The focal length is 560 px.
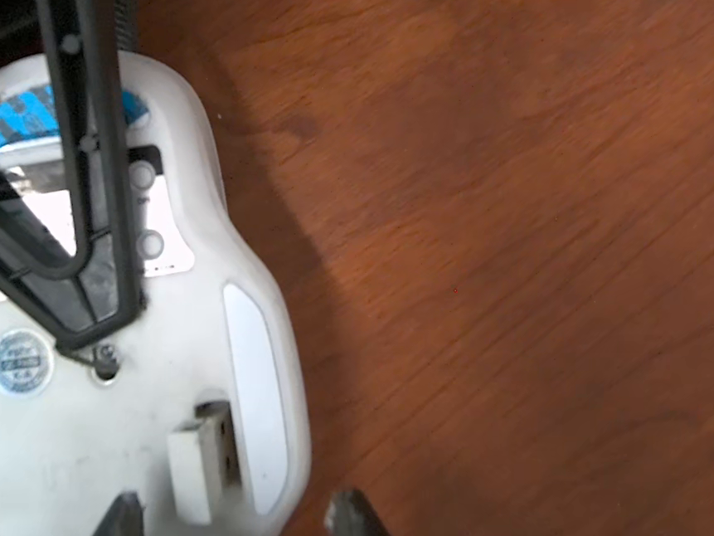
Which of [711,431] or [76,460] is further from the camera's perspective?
[711,431]

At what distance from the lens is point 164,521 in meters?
0.10

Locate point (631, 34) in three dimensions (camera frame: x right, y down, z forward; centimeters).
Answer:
(7.7, -6.5, 17.6)

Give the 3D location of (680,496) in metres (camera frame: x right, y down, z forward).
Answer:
(0.075, 0.050, 0.160)

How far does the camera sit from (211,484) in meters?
0.10

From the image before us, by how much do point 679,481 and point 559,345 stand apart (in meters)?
0.04

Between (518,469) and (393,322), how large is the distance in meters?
0.04

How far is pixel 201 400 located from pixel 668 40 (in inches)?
6.48

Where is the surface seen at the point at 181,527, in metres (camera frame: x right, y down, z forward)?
(-0.032, 0.043, 0.100)

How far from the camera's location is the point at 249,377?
4.00 inches

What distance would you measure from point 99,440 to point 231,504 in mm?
26

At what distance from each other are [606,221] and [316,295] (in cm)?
8.2

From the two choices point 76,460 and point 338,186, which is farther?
point 338,186

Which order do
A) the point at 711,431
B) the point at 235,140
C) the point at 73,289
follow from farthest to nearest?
1. the point at 711,431
2. the point at 235,140
3. the point at 73,289

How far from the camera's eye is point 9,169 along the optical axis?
90mm

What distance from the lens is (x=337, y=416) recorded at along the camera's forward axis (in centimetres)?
14.1

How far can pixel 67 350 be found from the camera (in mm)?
93

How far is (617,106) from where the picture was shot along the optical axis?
171mm

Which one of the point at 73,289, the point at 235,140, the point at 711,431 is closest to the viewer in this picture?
the point at 73,289

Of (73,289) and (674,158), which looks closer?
(73,289)

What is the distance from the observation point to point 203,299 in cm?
9.9

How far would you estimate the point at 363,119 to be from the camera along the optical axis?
153 mm

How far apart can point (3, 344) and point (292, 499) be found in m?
0.06
